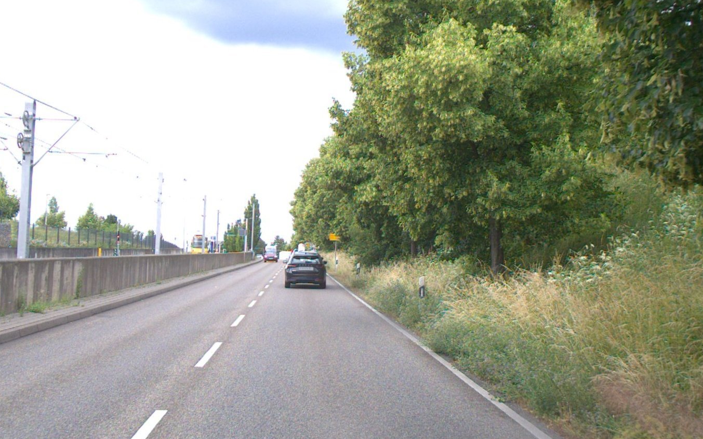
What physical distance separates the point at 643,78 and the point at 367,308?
58.8ft

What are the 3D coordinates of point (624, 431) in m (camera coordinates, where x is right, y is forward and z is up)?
(2.32, 7.18, -1.72)

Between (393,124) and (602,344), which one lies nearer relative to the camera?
(602,344)

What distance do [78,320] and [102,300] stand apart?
4.32 metres

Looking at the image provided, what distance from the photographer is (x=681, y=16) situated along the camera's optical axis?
541 centimetres

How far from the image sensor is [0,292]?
52.1 feet

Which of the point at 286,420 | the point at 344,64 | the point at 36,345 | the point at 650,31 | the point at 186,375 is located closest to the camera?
the point at 650,31

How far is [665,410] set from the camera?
22.3ft

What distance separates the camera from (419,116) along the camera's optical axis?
1614 cm

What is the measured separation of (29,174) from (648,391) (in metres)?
28.4

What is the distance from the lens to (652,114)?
566 cm

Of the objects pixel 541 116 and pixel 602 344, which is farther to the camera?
pixel 541 116

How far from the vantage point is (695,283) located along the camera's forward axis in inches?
382

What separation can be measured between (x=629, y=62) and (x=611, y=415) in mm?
3074

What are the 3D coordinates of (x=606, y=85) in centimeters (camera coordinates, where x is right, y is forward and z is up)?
(186, 625, 93)

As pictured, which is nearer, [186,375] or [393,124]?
[186,375]

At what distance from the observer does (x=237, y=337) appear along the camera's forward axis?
1482 centimetres

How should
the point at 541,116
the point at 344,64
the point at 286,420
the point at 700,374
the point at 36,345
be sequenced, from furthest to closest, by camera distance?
the point at 344,64 > the point at 541,116 > the point at 36,345 > the point at 700,374 > the point at 286,420

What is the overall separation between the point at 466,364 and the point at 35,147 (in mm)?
25244

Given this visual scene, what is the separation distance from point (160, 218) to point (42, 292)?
44375 millimetres

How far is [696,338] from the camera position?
32.4ft

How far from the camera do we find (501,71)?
54.2ft

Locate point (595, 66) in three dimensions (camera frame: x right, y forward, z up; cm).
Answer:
(172, 603, 103)
